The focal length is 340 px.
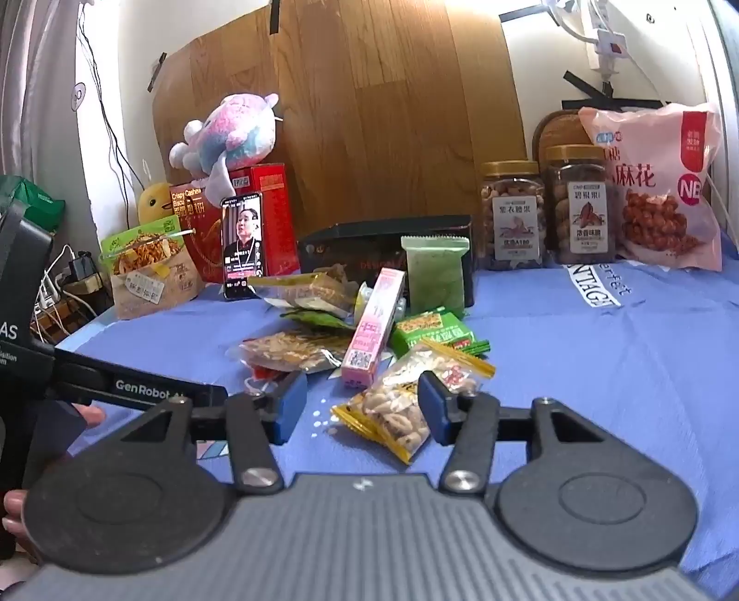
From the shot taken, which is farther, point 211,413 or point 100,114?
point 100,114

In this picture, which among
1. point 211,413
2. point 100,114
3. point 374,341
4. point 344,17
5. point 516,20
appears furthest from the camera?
point 100,114

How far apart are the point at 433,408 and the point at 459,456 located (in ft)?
0.126

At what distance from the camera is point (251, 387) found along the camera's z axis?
0.901ft

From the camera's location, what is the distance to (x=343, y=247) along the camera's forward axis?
0.390 m

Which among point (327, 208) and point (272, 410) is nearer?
point (272, 410)

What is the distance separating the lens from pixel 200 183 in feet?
1.769

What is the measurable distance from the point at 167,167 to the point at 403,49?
590 mm

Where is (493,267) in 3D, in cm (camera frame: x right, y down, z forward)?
(19.1, -4.1, 46.5)

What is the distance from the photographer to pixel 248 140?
0.495 m

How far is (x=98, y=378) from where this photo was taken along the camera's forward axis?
12.5 centimetres

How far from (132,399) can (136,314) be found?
0.451 metres

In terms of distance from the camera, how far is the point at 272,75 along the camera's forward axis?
21.52 inches

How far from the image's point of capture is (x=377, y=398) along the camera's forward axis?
21.1 centimetres

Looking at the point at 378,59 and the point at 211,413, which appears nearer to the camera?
the point at 211,413

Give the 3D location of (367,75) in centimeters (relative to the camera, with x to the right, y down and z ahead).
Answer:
(1.4, -37.6, 49.9)

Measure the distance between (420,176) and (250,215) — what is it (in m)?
0.287

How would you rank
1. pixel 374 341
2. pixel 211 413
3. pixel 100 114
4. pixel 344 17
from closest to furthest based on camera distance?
pixel 211 413, pixel 374 341, pixel 344 17, pixel 100 114

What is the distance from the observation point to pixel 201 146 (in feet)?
1.596

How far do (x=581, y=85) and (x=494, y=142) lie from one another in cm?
19.8

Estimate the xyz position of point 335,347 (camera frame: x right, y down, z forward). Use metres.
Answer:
(-0.021, 0.044, 0.293)

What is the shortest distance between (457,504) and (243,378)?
0.271m

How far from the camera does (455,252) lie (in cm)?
32.2
